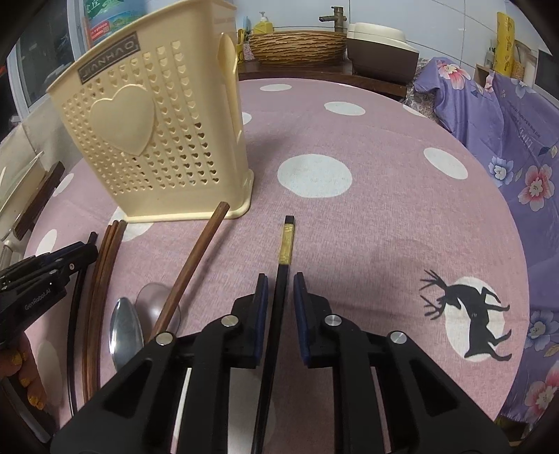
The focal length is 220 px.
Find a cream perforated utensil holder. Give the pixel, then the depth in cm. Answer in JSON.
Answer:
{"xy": [154, 140], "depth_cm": 11.1}

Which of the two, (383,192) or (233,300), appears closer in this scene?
(233,300)

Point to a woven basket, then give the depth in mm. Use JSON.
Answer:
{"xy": [297, 45], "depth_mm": 512}

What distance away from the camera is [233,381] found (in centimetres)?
9.4

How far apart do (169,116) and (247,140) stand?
0.525 feet

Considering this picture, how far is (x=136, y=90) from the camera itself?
0.08 meters

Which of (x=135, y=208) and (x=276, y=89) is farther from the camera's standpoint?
(x=276, y=89)

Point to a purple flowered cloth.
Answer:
(517, 140)

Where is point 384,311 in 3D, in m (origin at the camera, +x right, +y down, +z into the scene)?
(0.064, 0.053, 0.113)

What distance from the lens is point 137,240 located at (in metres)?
0.16

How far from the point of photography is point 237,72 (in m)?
0.12

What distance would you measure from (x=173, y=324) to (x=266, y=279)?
0.07 meters

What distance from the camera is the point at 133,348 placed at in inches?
3.55

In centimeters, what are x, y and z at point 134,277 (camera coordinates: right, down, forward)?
(-11.5, 4.1, 13.7)

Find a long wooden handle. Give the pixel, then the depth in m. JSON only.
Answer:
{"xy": [191, 263], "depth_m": 0.123}

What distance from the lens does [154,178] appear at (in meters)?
0.14

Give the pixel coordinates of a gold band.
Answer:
(285, 244)

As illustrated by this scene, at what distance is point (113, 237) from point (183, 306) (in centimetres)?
10.7

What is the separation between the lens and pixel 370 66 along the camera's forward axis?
0.46m

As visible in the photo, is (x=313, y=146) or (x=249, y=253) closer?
(x=249, y=253)

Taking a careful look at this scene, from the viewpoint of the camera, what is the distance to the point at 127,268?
0.14m

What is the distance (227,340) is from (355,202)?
145mm
